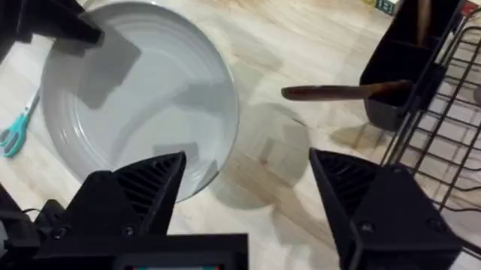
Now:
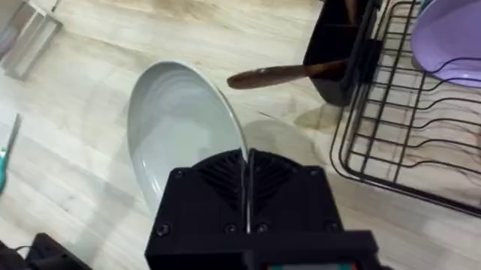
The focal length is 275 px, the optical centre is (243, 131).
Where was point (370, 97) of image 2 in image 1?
[420, 125]
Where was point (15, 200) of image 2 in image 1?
[32, 162]
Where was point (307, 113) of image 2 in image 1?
[346, 129]
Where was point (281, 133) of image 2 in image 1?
[314, 145]
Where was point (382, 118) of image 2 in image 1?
[430, 150]
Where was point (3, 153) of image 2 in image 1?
[26, 112]
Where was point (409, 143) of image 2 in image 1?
[456, 184]
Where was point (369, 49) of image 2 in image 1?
[432, 74]
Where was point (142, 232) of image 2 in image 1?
hidden
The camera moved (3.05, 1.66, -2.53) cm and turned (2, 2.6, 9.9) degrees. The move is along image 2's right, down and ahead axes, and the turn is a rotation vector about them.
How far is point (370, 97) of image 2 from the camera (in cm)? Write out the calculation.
Match in image 1: (420, 125)
Lens distortion: small
Without the rotation = (420, 125) rotated by (-2, -2.6, -9.9) degrees = (400, 106)
Disparity in x = 400 - 370 = 30 px
Pixels from centre = 400 - 243 = 157 px
Depth = (focal length · move right - pixels from centre · move ahead) / disparity = (275 · 3.05 - 157 · (-2.53)) / 30 = (838.75 - (-397.21)) / 30 = 1235.96 / 30 = 41.2 cm
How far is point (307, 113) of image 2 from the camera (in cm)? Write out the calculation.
Match in image 1: (346, 129)
Lens distortion: small
Without the rotation = (346, 129) rotated by (-2, -2.6, -9.9) degrees = (331, 122)
Disparity in x = 331 - 307 = 24 px
Pixels from centre = 331 - 243 = 88 px
Depth = (focal length · move right - pixels from centre · move ahead) / disparity = (275 · 3.05 - 88 · (-2.53)) / 24 = (838.75 - (-222.64)) / 24 = 1061.39 / 24 = 44.2 cm
